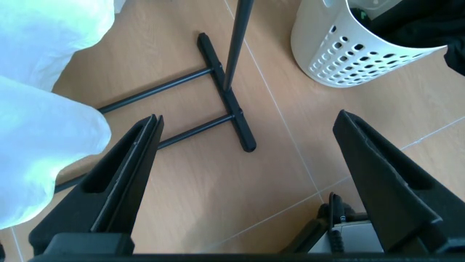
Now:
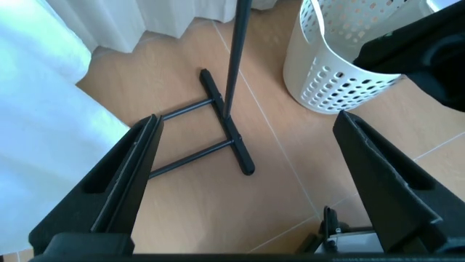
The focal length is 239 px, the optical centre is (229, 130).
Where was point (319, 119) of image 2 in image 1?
[327, 93]
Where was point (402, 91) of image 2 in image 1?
[420, 62]
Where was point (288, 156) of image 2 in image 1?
[291, 132]
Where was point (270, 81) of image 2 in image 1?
[276, 48]
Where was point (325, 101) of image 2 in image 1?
[336, 74]
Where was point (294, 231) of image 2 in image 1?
[294, 209]
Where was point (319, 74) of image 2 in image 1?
[334, 45]
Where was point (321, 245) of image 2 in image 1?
[325, 234]
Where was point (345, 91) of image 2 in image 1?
[362, 65]
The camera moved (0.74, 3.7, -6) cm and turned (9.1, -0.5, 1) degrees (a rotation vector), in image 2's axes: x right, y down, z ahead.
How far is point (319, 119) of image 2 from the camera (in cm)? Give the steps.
Match in image 1: (327, 93)
Lens distortion: small
With the camera's turn undone = (327, 93) rotated by (-9.1, 0.5, -1) degrees = (328, 129)
Disparity in y = 129 - 119 = 10 px
Pixels from centre = 129 - 130 = -1 px
Depth = (focal length * move down - pixels from centre * move ahead) / disparity = (239 * 3.7 - (-1) * (-6)) / 10 = (884.3 - 6) / 10 = 878.3 / 10 = 87.8 cm
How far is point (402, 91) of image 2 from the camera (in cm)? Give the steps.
Match in image 1: (420, 62)
Lens distortion: small
With the camera's turn undone = (420, 62) rotated by (-9.1, 0.5, -1) degrees = (416, 98)
Disparity in x = 416 - 402 = 14 px
Pixels from centre = 416 - 229 = 187 px
Depth = (focal length * move right - pixels from centre * move ahead) / disparity = (239 * 0.74 - 187 * (-6)) / 14 = (176.86 - (-1122)) / 14 = 1298.86 / 14 = 92.8 cm
